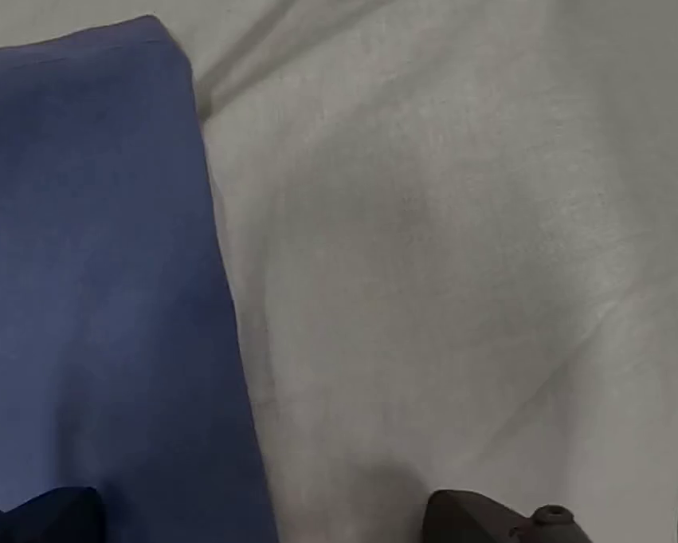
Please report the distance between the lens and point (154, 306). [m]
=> 0.115 metres
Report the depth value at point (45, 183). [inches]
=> 4.8 inches
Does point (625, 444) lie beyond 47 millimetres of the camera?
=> yes
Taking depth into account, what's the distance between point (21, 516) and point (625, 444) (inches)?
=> 6.4 inches
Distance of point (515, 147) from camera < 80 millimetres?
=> no
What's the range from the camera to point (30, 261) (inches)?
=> 4.5 inches
